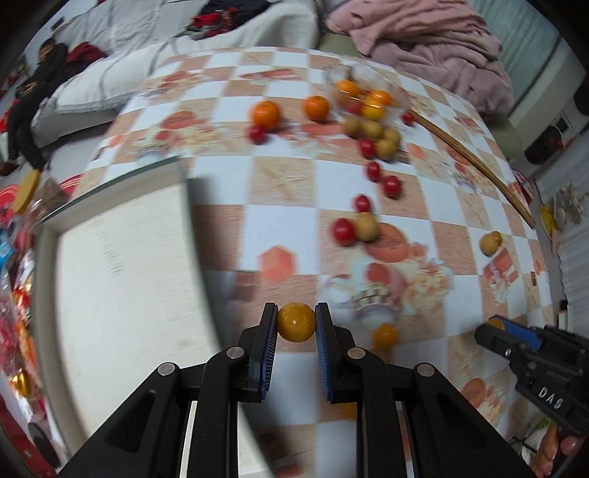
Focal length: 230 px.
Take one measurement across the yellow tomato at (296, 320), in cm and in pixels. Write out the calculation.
Actual size: about 2.1 cm
Endpoints: (296, 302), (296, 342)
Size in the image = 342 - 302 = 40 px
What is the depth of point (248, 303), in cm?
17.4
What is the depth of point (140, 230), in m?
0.178
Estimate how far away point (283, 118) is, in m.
0.254
